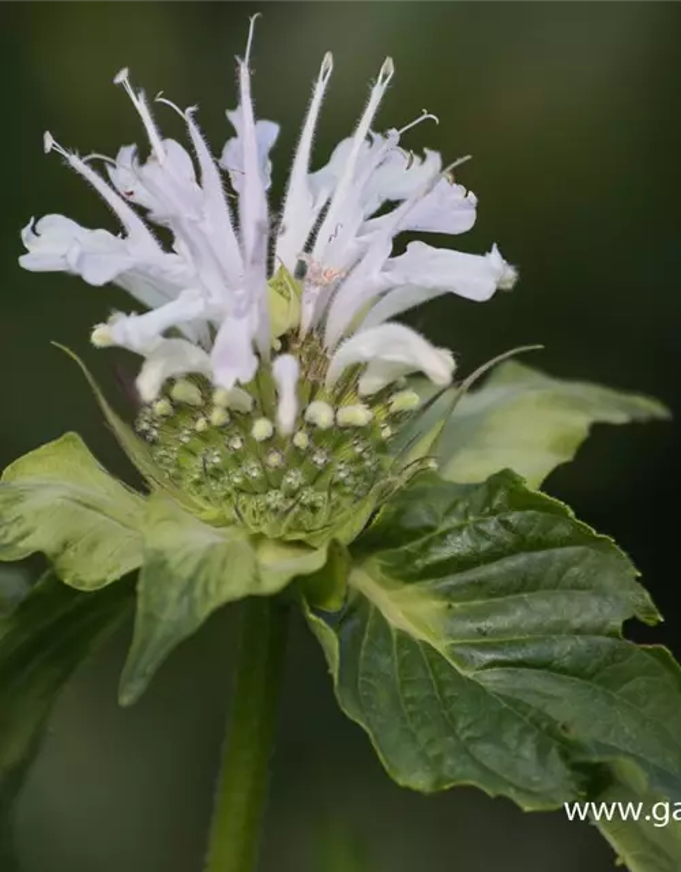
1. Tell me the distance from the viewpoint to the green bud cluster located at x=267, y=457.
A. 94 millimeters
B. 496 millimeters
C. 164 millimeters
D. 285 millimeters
C
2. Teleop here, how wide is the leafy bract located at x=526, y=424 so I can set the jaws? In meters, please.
0.012 meters.
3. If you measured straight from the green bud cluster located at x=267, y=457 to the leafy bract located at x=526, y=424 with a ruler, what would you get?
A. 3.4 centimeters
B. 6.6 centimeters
A
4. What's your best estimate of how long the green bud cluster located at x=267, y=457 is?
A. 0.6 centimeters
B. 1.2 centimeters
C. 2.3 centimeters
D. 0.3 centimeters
C
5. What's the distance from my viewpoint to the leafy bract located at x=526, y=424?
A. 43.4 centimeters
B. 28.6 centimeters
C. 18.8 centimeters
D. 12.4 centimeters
C
